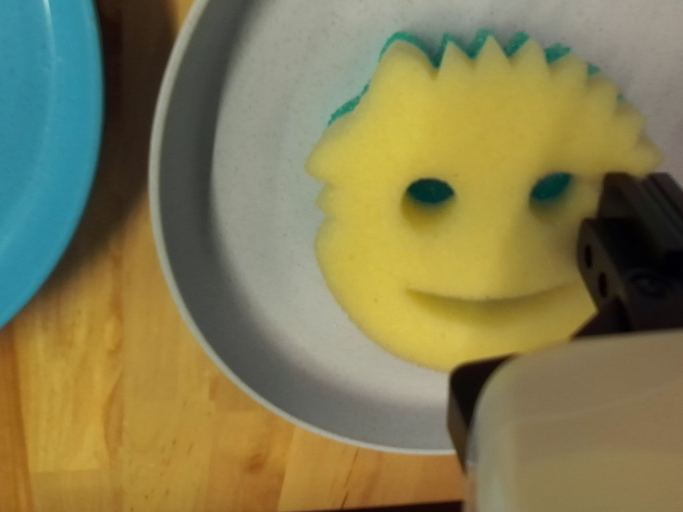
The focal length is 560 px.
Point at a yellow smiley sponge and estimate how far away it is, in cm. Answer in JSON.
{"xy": [465, 155], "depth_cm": 14.5}
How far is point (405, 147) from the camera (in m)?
0.143
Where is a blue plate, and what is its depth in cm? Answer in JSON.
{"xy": [5, 58], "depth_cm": 14.8}
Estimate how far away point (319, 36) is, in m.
0.164
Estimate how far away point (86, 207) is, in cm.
17.8
